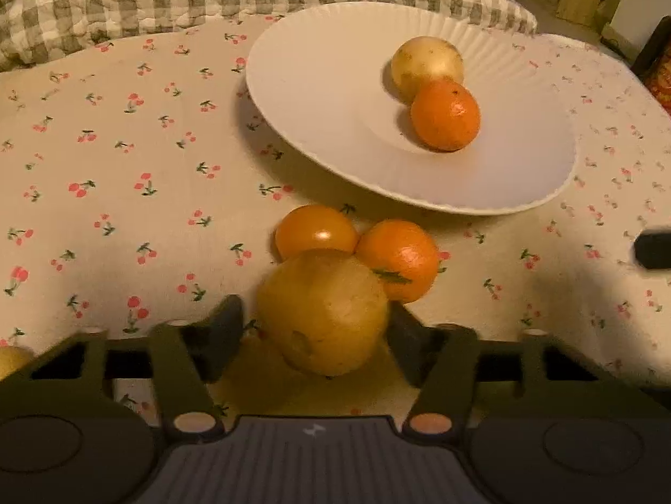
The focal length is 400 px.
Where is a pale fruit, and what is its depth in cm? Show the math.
Pixel: (320, 306)
Edge pixels: (279, 266), (370, 357)
Size in the image = √((370 - 279)² + (357 - 266)²) = 129 px
Real size ≈ 4.4 cm
Depth = focal length × real size / size in the image = 400 × 4.4 / 129 = 13.6 cm
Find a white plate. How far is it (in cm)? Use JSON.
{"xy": [318, 70], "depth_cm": 24.9}
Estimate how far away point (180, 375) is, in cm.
7.8
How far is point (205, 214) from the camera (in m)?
0.20
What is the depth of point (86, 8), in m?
0.26
